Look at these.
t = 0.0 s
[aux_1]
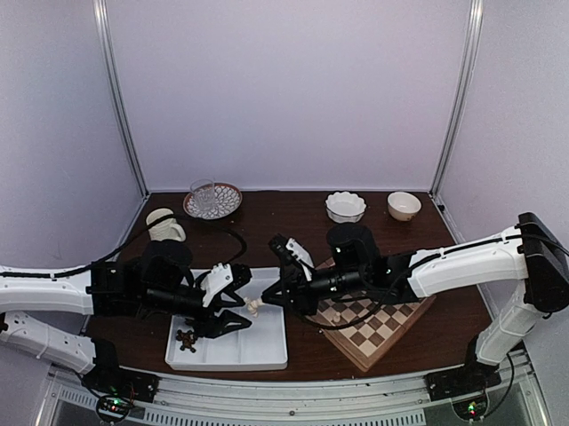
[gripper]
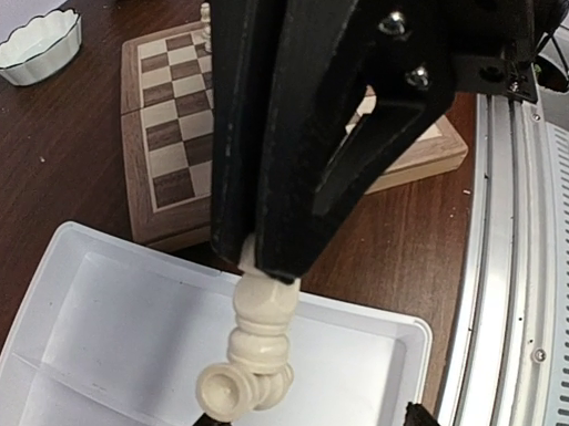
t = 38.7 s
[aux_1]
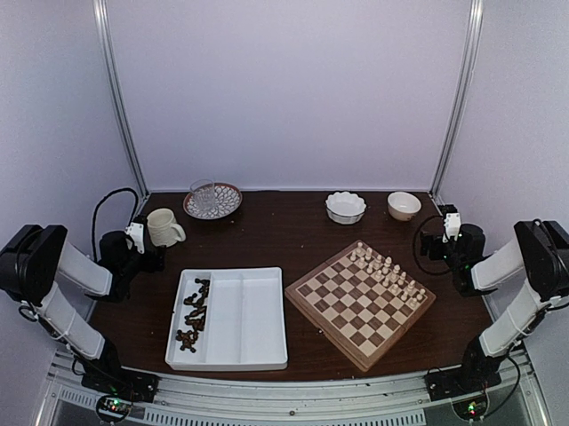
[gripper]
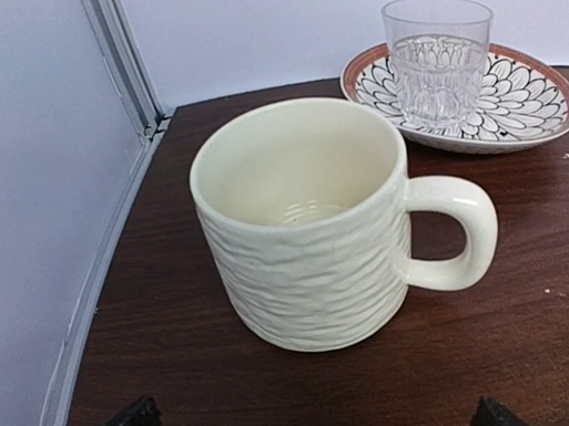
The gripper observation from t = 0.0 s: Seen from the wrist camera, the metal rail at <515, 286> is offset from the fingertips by 16.0 cm to the right.
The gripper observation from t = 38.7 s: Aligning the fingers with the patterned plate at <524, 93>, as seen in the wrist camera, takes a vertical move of 8.3 cm up.
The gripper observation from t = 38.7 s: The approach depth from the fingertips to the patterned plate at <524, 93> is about 26.2 cm.
